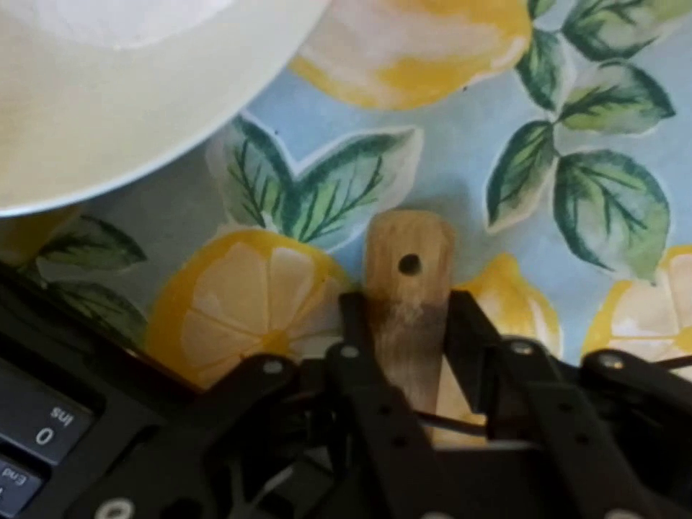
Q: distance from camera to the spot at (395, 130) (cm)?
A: 15.7 centimetres.
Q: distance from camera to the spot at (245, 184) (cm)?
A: 15.4 centimetres.
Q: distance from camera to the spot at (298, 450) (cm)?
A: 12.1 centimetres.
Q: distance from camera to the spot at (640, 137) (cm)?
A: 17.1 centimetres.
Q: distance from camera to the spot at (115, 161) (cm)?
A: 12.1 centimetres.
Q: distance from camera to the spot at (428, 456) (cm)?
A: 8.4 centimetres.
